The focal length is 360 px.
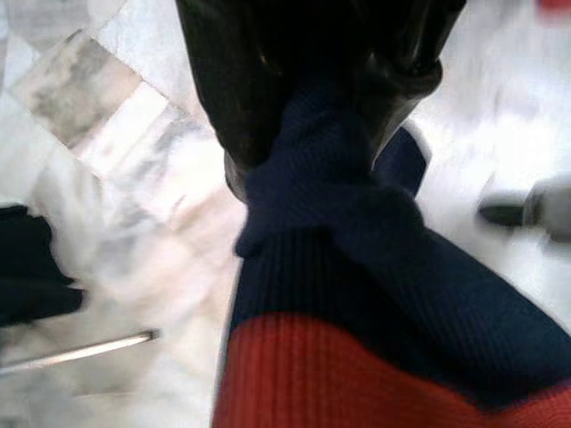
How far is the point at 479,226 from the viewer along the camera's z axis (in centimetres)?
70.8

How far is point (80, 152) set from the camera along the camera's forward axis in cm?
99.0

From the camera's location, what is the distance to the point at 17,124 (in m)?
1.05

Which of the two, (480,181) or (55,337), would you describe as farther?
(55,337)

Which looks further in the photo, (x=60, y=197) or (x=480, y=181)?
(x=60, y=197)

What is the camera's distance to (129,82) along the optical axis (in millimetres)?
952

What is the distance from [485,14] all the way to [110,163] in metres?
0.95

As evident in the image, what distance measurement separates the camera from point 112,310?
958 millimetres

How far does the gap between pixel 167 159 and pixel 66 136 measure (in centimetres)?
33.6

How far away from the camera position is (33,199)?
1031mm

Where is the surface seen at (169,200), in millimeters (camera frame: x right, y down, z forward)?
(-300, -49, 917)

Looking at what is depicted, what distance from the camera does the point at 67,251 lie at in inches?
39.39

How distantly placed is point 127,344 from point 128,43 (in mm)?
789

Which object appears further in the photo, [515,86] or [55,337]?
[55,337]

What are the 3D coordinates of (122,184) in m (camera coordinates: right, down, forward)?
(-0.440, -0.094, 0.955)

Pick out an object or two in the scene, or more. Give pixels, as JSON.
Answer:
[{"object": "cloth", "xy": [340, 206]}]

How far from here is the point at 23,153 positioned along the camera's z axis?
1.04 m

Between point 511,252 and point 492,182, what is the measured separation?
0.468ft
